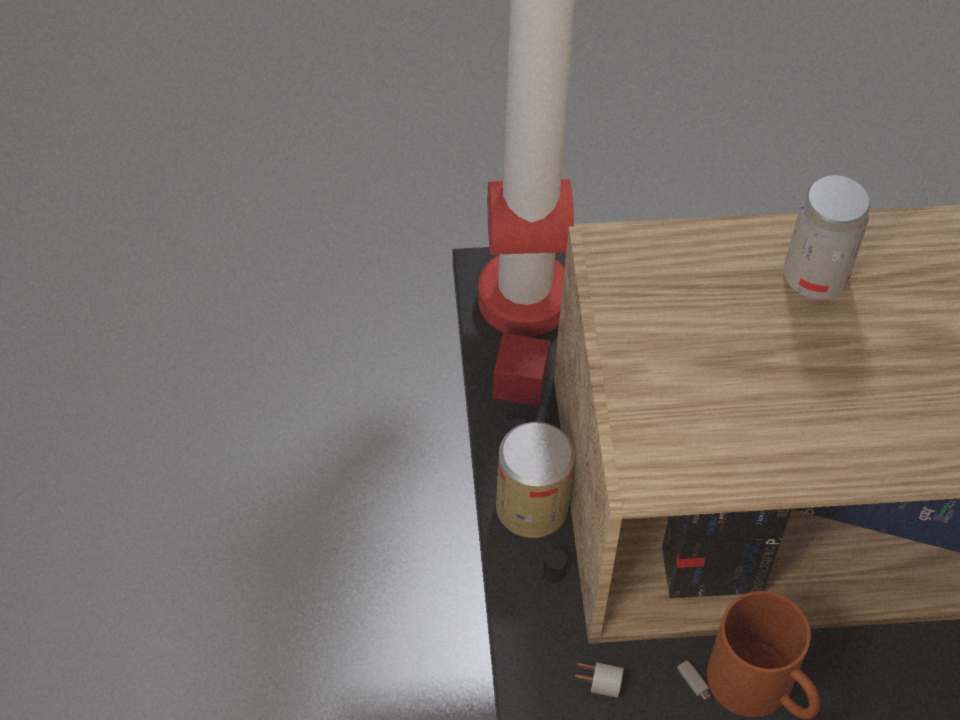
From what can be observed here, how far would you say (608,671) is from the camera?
1608 millimetres

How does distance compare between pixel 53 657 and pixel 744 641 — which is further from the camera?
pixel 53 657

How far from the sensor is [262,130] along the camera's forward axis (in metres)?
2.857

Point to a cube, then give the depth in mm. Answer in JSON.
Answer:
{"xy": [521, 369], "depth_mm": 1780}

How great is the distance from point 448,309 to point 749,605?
1138 millimetres

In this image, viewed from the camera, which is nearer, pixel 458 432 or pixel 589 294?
pixel 589 294

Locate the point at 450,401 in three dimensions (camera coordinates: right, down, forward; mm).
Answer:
(-44, 62, 2550)

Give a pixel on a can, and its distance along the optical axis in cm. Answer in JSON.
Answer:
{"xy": [534, 479], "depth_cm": 163.5}

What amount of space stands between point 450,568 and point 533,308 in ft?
2.137

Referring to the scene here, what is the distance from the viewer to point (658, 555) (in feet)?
5.585

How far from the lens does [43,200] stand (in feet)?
9.050

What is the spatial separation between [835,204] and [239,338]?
1.303 metres

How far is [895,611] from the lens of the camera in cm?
167.2

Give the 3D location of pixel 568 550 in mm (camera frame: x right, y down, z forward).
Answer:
(90, 193, 1716)

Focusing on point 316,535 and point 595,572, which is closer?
point 595,572

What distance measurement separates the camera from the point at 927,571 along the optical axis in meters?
1.699

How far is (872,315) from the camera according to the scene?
157.8cm

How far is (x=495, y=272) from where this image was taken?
73.80 inches

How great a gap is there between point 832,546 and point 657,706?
0.252 metres
